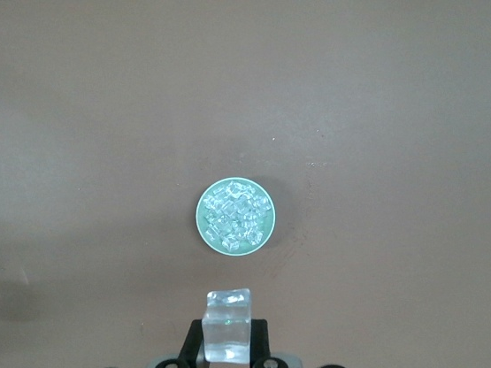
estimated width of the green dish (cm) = 13.5
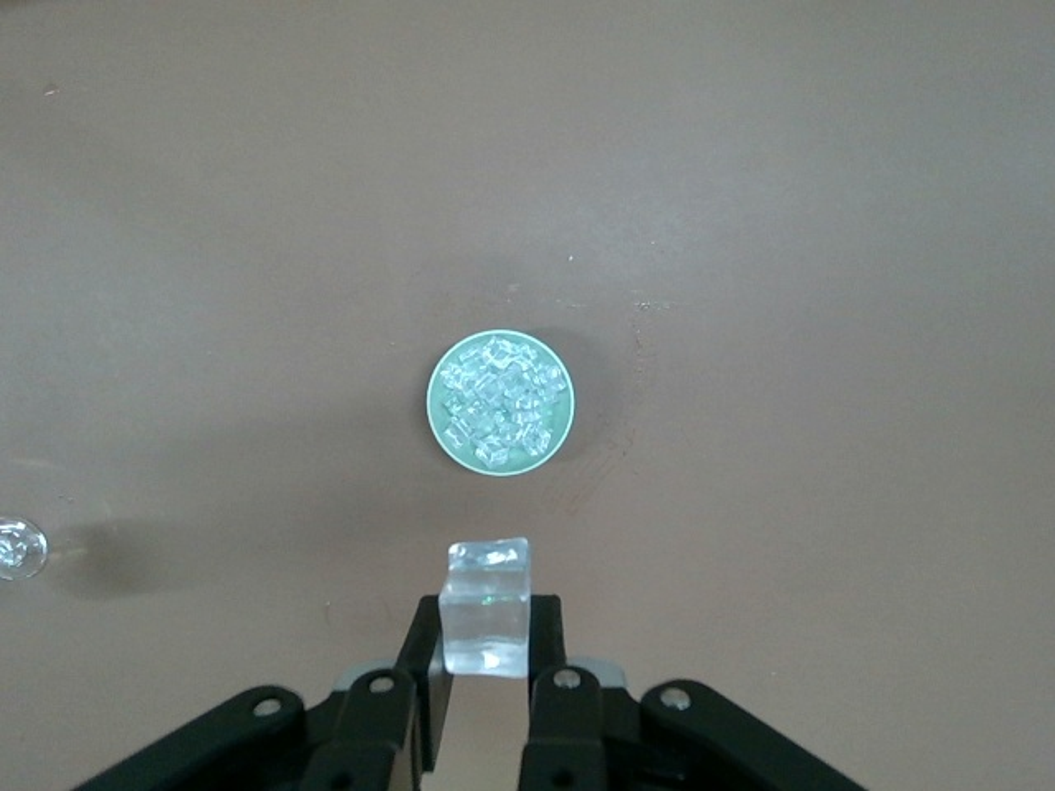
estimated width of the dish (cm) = 13.4
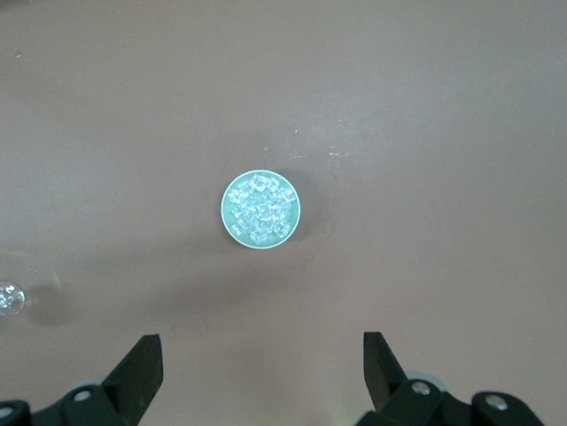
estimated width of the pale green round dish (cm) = 13.6
